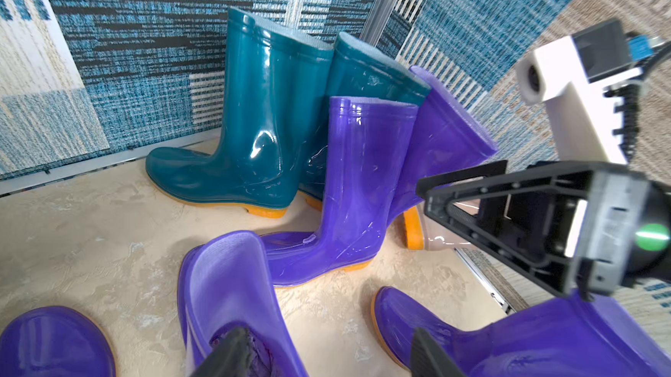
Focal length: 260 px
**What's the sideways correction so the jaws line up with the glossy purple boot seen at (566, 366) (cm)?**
The lateral offset of the glossy purple boot seen at (566, 366) from the gripper fingertips is 23.0 centimetres to the right.

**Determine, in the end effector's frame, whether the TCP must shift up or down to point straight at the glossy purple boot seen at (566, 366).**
For pointing at the glossy purple boot seen at (566, 366), the required vertical shift in the tool frame is down.

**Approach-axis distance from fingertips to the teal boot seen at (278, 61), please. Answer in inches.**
In the gripper's forward direction, the gap from the tips to the teal boot seen at (278, 61) measures 12.1 inches.

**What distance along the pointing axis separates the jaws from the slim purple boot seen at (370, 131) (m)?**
To be level with the slim purple boot seen at (370, 131), the gripper must still advance 0.287 metres.

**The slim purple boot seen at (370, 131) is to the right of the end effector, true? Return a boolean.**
true

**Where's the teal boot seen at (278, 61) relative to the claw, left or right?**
Horizontally, the teal boot seen at (278, 61) is offset from the gripper to the left.

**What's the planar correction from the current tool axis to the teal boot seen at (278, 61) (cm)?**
To line the gripper up with the teal boot seen at (278, 61) in its own frame, it should move 6.8 centimetres to the left and 8.1 centimetres up.

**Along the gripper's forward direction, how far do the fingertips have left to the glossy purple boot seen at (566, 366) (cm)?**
The gripper's remaining advance to be level with the glossy purple boot seen at (566, 366) is 9.0 centimetres.

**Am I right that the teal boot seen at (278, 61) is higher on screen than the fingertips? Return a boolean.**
True.

